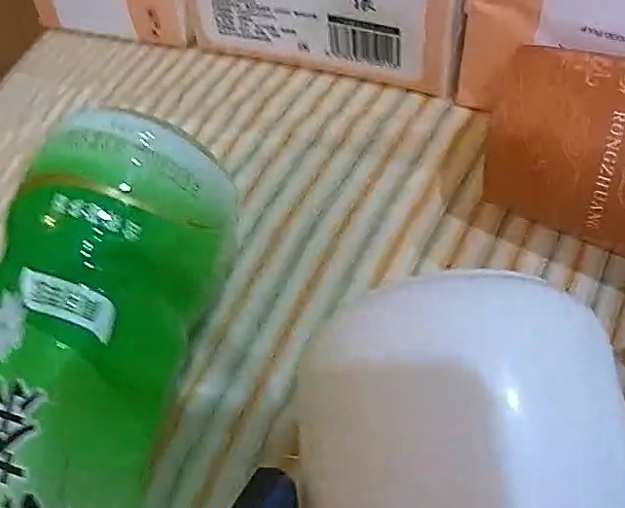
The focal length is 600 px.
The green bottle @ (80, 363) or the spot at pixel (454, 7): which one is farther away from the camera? the spot at pixel (454, 7)
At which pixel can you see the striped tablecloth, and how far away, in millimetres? (324, 167), 215 millimeters
